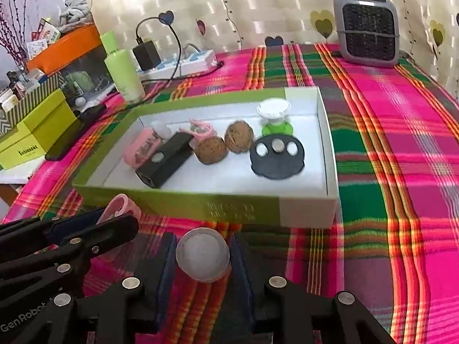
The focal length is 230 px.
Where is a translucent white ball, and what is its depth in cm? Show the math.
Location: (203, 254)
Endpoints: (187, 232), (219, 279)
Span in the image = sqrt((219 - 187)^2 + (279 - 232)^2) = 57 px
Actual span: about 3.0 cm
Distance from the camera = focal length * actual span / span in the image = 230 * 3.0 / 57 = 12.1 cm
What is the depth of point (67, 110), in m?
0.488
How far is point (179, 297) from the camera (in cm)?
14.2
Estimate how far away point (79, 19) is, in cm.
44.0
